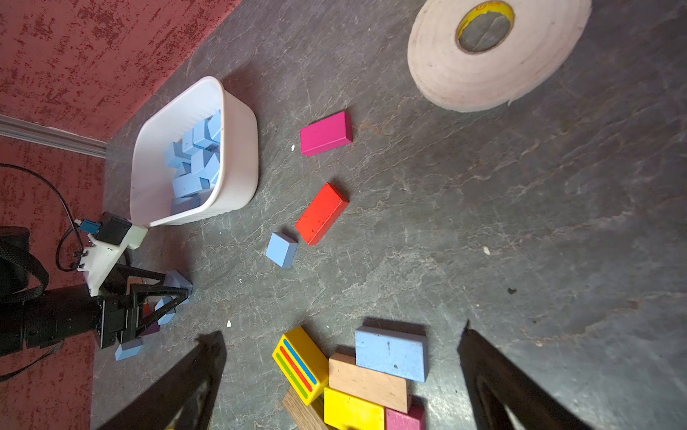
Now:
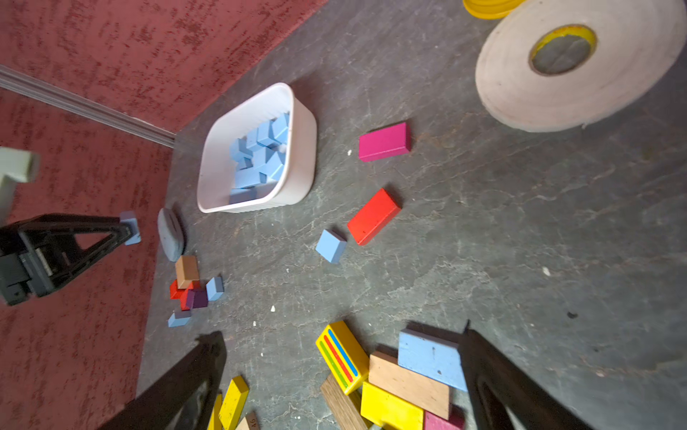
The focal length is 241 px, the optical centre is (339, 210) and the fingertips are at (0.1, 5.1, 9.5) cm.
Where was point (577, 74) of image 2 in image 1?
[499, 51]
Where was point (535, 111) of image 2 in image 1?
[465, 91]
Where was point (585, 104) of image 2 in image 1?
[509, 81]
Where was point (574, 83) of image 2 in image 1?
[497, 60]
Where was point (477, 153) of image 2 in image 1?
[416, 138]
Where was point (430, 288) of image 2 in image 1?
[382, 281]
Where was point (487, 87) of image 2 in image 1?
[419, 68]
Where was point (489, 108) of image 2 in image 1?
[423, 90]
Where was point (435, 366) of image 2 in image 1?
[391, 361]
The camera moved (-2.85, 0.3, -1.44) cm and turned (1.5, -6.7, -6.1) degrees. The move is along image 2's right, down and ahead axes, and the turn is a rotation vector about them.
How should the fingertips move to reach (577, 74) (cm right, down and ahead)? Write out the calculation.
In image 1: (499, 51)
Lens distortion: small
Without the rotation = (499, 51) rotated by (-1.5, 6.7, 6.1) degrees = (558, 66)
Shift in x = 558 - 577 = -19 px
Pixels from centre = 558 - 339 = 219 px
Depth = (focal length × move right - pixels from centre × move ahead) / shift = (241 × (-2.85) - 219 × (-1.44)) / (-19) = (-686.85 - (-315.36)) / (-19) = -371.49 / (-19) = 19.6 cm
Right of the camera ≈ 19.5 cm
Down from the camera ≈ -10.3 cm
Offset = (right, down, depth) - fingertips = (19.5, -10.3, 19.6) - (0.1, 5.1, 9.5) = (19.4, -15.4, 10.1) cm
Between the fingers? no
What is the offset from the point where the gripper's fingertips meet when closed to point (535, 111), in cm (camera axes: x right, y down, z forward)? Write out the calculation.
In image 1: (465, 91)
Lens distortion: small
Without the rotation = (465, 91) rotated by (-1.5, 6.7, 6.1) degrees = (514, 107)
Shift in x = 514 - 535 = -21 px
Pixels from centre = 514 - 339 = 175 px
Depth = (focal length × move right - pixels from centre × move ahead) / shift = (241 × (-2.85) - 175 × (-1.44)) / (-21) = (-686.85 - (-252)) / (-21) = -434.85 / (-21) = 20.7 cm
Right of the camera ≈ 16.9 cm
Down from the camera ≈ -7.9 cm
Offset = (right, down, depth) - fingertips = (16.9, -7.9, 20.7) - (0.1, 5.1, 9.5) = (16.8, -13.0, 11.2) cm
Between the fingers? no
